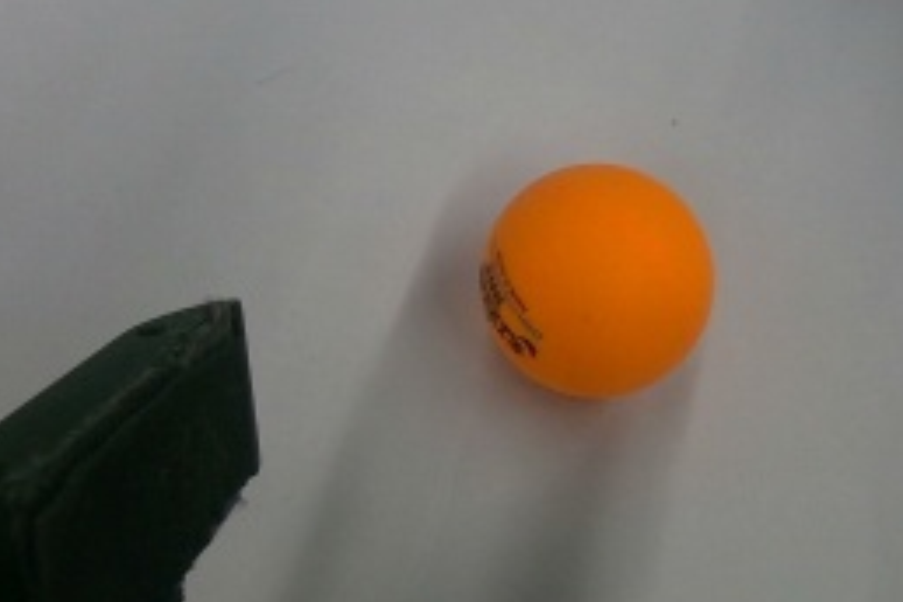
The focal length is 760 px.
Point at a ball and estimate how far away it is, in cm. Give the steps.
Position in the image: (603, 278)
Opposite edges: (481, 281), (712, 281)
Size in the image = 712 - 481 = 231 px
True size ≈ 3.8 cm
Distance from the camera = focal length × true size / size in the image = 760 × 3.8 / 231 = 12.5 cm
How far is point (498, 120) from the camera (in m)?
0.17
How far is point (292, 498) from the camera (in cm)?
13.4
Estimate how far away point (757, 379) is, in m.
0.16
